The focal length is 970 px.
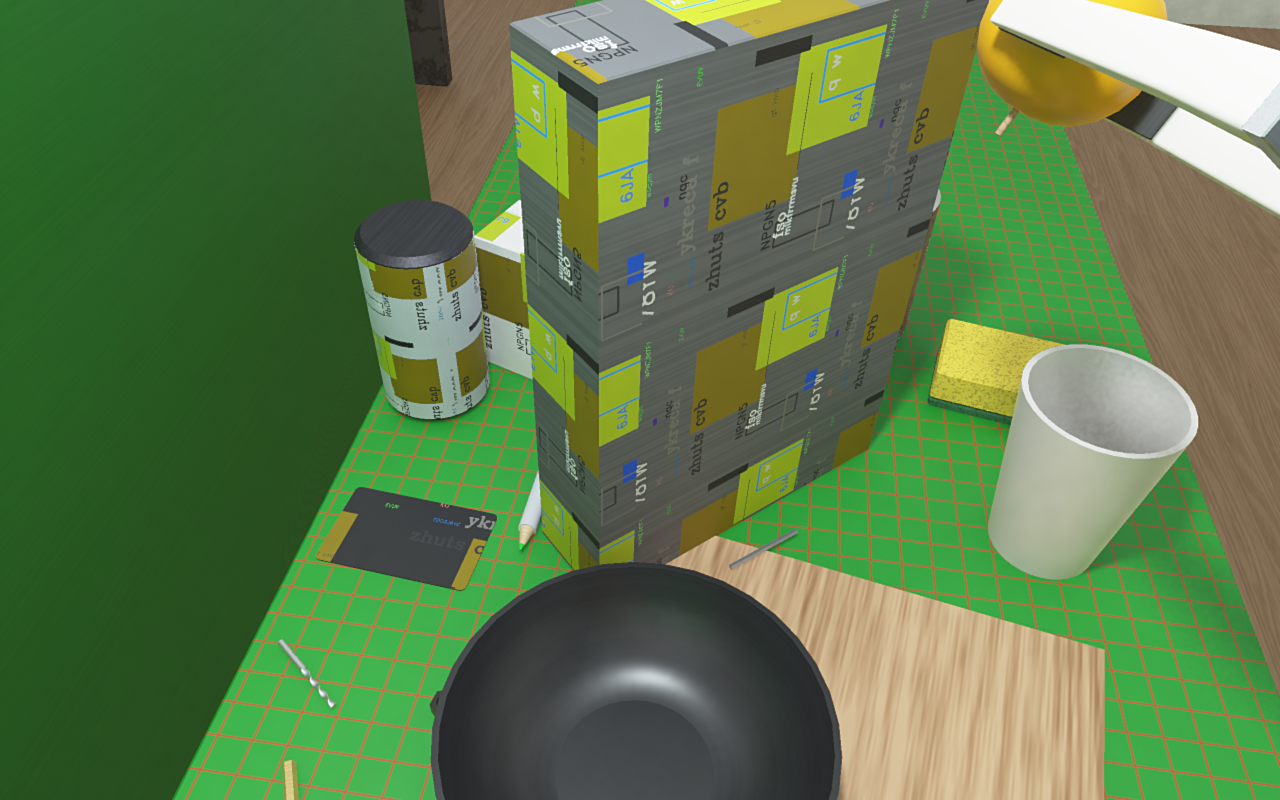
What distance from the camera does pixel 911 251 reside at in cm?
48.8

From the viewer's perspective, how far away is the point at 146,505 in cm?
80.7

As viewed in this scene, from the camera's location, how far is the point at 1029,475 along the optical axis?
1.592 ft

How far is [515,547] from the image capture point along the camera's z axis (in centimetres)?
53.1

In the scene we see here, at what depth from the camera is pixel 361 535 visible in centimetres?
53.3

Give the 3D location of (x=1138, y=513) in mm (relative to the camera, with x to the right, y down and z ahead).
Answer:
(289, 66, 562)

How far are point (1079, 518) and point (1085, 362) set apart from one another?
0.273 ft

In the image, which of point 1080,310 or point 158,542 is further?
point 158,542

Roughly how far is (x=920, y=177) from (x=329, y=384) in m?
0.864

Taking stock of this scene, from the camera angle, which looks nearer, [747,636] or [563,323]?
[563,323]

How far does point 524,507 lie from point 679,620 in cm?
12.8

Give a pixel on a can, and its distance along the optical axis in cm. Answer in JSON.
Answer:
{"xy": [425, 307], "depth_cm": 53.8}

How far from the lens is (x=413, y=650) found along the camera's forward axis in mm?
482

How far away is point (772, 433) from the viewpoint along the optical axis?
511 mm

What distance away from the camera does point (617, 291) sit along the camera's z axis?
37.4cm

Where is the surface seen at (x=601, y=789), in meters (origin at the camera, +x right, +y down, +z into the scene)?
(-0.017, 0.172, 0.427)

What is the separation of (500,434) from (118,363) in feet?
1.169

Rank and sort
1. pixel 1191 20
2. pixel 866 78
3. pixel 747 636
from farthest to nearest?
pixel 1191 20 → pixel 747 636 → pixel 866 78
